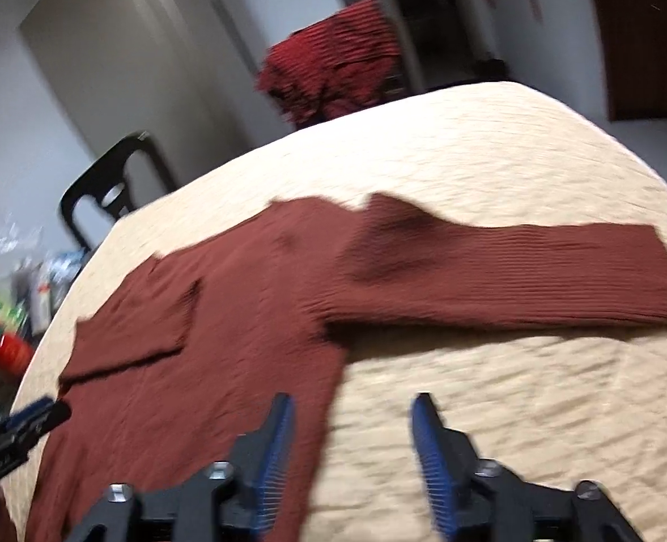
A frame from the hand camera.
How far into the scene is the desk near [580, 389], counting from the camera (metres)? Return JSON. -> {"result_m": 0.105}
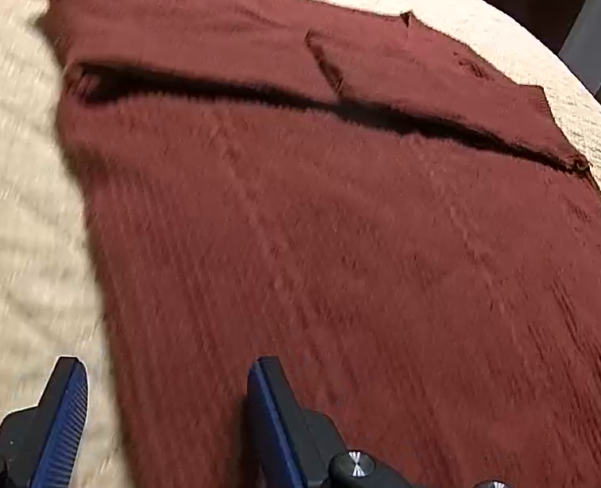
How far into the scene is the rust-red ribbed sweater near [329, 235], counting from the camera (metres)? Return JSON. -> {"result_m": 0.169}
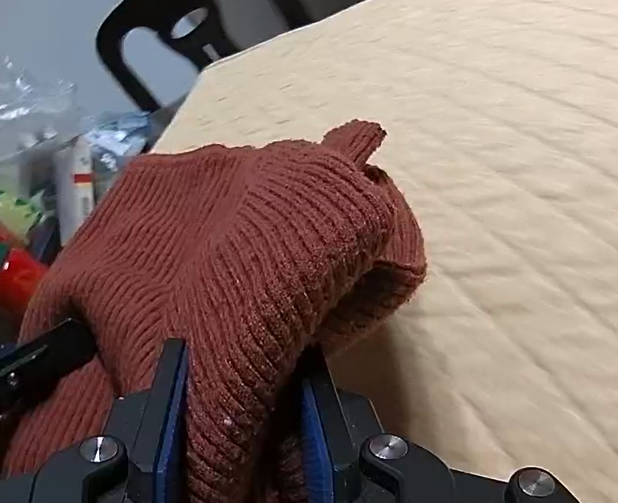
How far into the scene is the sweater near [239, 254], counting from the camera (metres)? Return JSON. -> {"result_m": 0.117}
